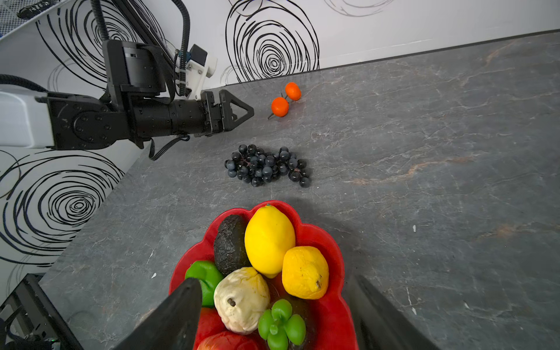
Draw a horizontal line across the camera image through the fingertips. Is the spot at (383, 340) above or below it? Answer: Below
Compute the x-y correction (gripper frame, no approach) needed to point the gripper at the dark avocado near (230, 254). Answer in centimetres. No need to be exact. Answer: Left by 6 centimetres, down by 12 centimetres
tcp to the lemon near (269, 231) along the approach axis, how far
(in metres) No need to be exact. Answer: Approx. 0.13 metres
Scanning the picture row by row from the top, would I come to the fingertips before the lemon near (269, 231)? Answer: No
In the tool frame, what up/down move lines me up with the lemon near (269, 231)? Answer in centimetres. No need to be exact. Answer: Down by 8 centimetres
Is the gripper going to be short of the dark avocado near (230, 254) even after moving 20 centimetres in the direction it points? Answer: No
